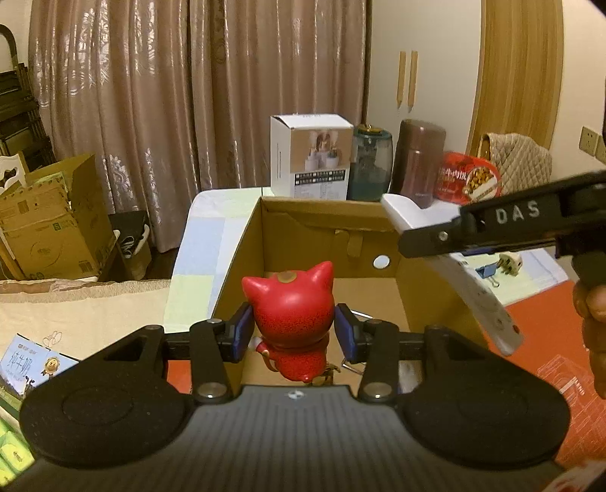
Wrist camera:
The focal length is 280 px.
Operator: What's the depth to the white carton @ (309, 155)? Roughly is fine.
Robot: Roughly 51 cm
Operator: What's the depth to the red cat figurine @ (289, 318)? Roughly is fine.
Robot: Roughly 13 cm
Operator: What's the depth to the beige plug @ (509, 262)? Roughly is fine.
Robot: Roughly 42 cm
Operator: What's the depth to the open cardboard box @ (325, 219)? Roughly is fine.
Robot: Roughly 37 cm
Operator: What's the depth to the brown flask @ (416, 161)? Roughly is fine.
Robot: Roughly 57 cm
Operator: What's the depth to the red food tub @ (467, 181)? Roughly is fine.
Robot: Roughly 62 cm
